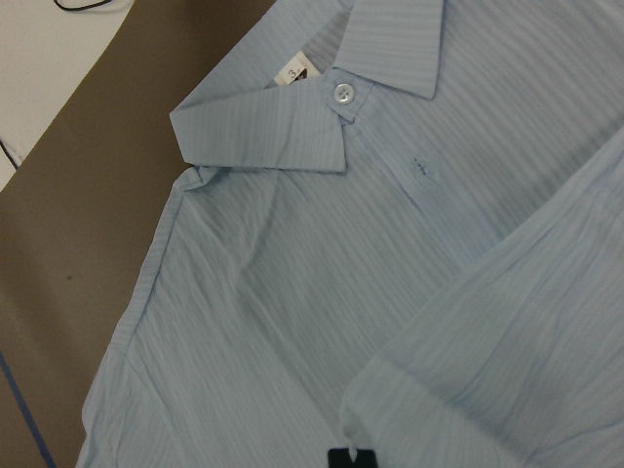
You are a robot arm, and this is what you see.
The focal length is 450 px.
Can you measure the point at <498, 82> to the point at <128, 277> (inches)? Tell me briefly. -> I'd say 11.4 inches.
is the point at <155, 381> closer than 7 inches to the camera
Yes or no? -> no
depth check: the point at <80, 196> beyond the point at <268, 267>? Yes or no? -> yes
Can you estimate how far the point at <196, 260> is from the point at <155, 381> (inches)? Tell me briefly. -> About 3.9 inches, straight-line.
